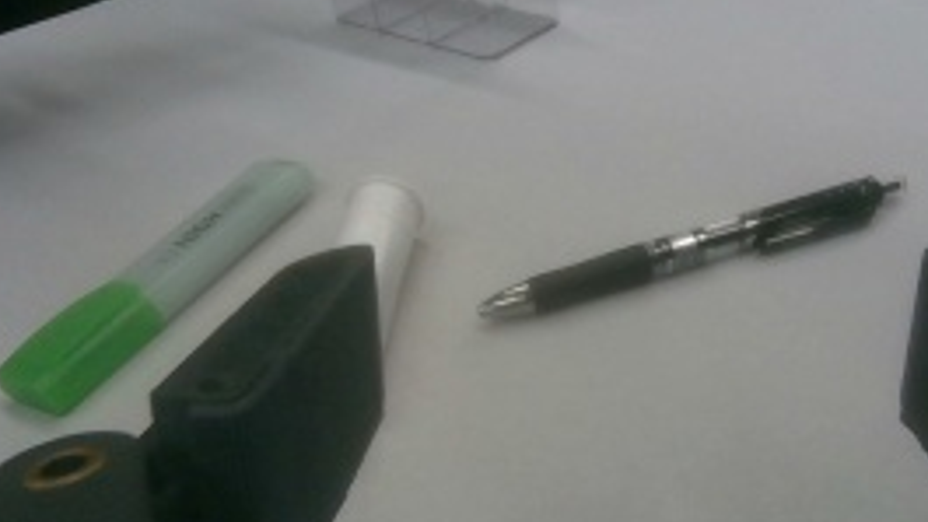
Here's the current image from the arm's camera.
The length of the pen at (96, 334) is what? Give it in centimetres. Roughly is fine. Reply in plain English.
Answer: I'd say 12 cm.
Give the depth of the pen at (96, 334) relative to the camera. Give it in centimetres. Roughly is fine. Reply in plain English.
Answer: 22 cm from the camera.
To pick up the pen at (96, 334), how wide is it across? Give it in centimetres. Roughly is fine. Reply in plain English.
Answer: The pen at (96, 334): about 2 cm.
